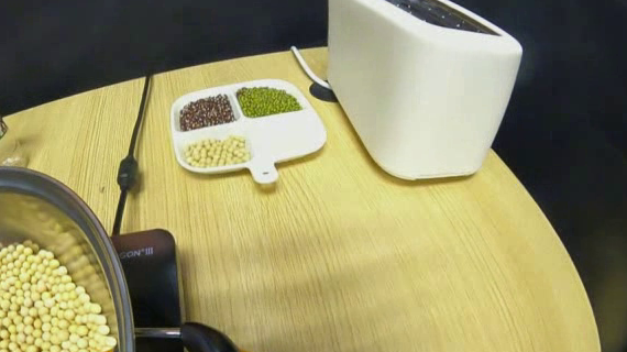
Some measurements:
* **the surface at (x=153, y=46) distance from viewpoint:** 540 mm
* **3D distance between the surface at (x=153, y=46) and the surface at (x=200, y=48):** 81 mm
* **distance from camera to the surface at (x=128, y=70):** 553 mm
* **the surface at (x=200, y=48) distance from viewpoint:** 577 mm
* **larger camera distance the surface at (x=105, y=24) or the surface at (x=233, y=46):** the surface at (x=233, y=46)
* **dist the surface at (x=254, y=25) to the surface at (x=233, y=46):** 58 mm
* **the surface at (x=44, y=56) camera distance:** 463 mm
